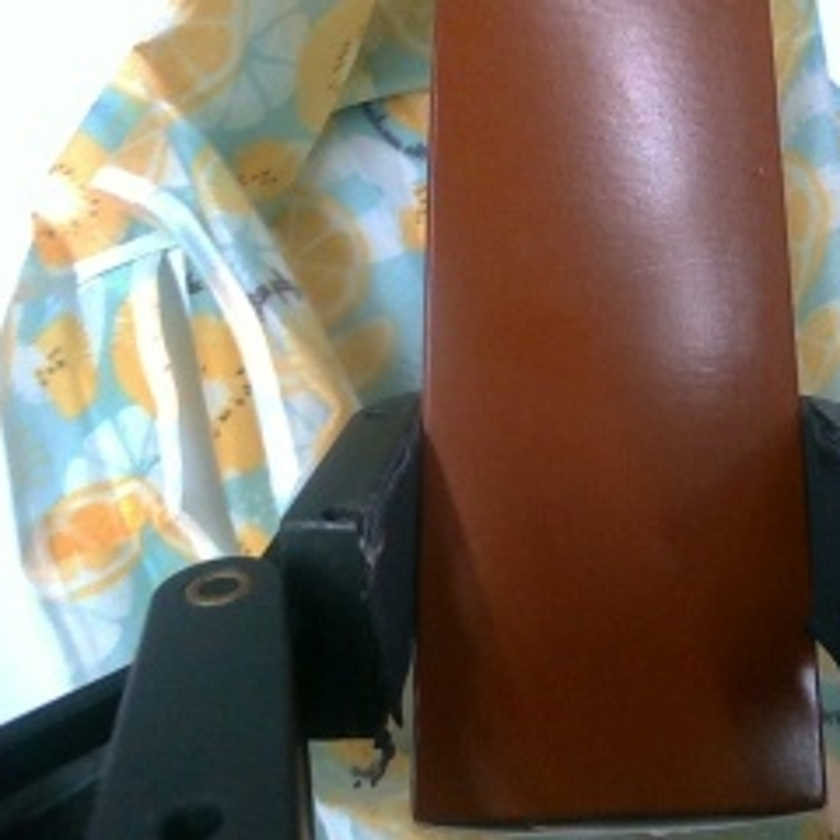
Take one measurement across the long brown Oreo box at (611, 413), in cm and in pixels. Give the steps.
Actual size ≈ 4.4 cm
Endpoints: (425, 413), (799, 413)
Size in pixels = 799 - 425 = 374 px
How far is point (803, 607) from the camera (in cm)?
8.4
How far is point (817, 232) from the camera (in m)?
0.182
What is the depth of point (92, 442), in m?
0.210
